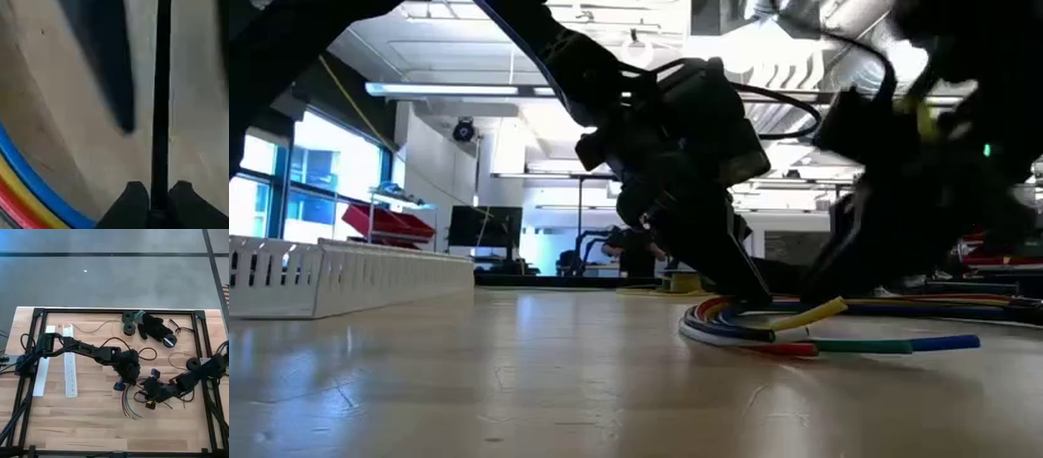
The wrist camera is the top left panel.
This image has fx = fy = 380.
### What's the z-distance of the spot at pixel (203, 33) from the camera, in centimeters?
15

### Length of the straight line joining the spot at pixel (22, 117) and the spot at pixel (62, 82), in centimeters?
2

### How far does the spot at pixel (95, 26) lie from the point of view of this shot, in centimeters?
9

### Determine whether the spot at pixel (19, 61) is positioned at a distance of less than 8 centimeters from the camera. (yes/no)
No

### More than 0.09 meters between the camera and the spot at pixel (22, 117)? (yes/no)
Yes

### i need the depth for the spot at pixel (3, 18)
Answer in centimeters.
14

